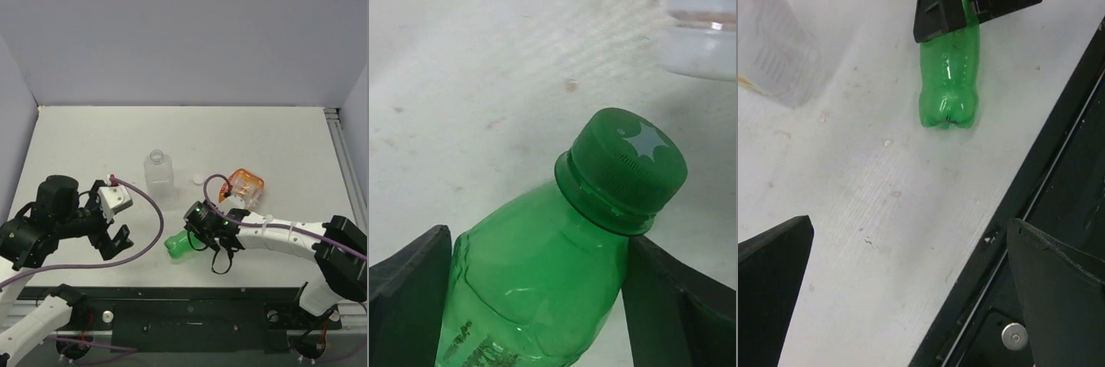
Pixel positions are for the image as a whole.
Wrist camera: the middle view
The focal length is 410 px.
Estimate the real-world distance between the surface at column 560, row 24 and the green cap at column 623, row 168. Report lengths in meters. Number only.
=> 0.077
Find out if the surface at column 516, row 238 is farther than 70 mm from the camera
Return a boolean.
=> true
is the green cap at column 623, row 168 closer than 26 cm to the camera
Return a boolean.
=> true
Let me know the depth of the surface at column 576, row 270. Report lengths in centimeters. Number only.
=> 12.3
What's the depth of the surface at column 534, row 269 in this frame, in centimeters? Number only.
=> 12.2
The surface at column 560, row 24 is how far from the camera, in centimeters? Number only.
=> 16.0
